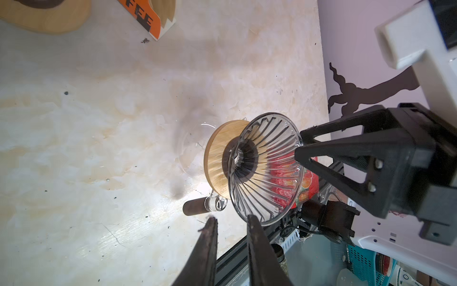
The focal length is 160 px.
[request] Is the orange box at 153,13 to the left or right of the gripper in the image?
[reply] left
[request] which way does the orange box at 153,13 need to move to get to the round wooden collar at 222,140? left or right?
[reply] right
[request] Does the gripper undershoot the round wooden collar with its fingertips when it advances 6.5 centimetres in its pointing direction? Return a boolean.
[reply] true
[request] Image-space vertical direction of the round wooden collar relative to the orange box at 153,13: up or down?
[reply] down
